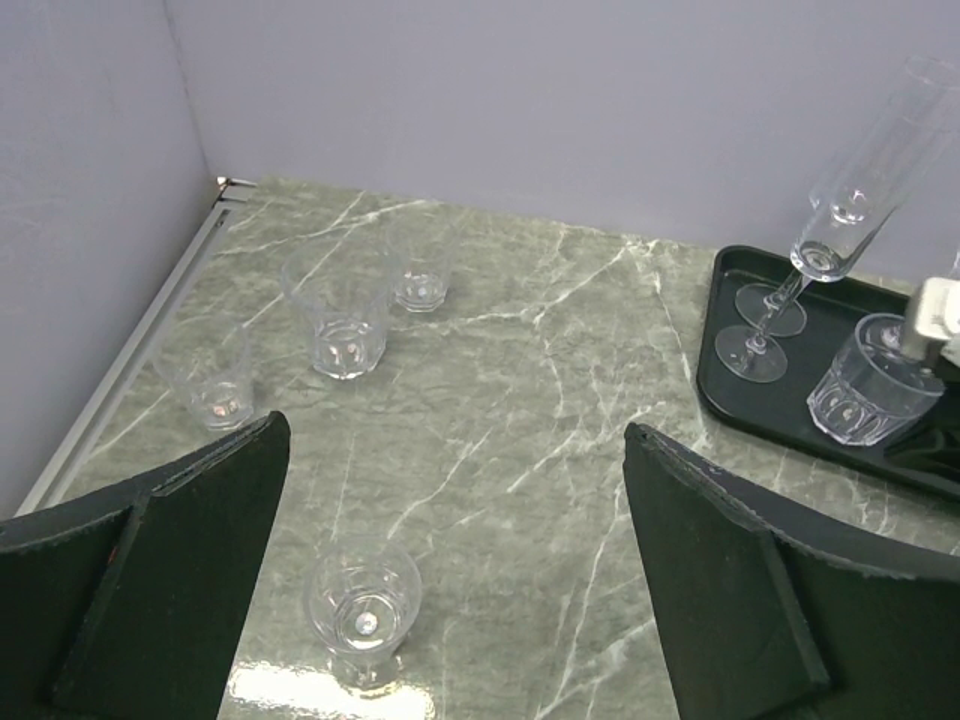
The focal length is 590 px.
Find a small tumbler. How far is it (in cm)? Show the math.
Position in the image: (875, 390)
Opposite edges: (843, 345), (893, 429)
Apparent size = √((893 − 843)² + (429 − 345)²) = 98 px
Actual size ≈ 7.6 cm
Depth = focal length × actual size / apparent size = 590 × 7.6 / 98 = 45.8 cm
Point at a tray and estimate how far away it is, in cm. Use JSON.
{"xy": [768, 411], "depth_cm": 51.7}
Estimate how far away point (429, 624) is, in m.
0.379
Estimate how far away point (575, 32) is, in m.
0.509
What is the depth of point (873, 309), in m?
0.613
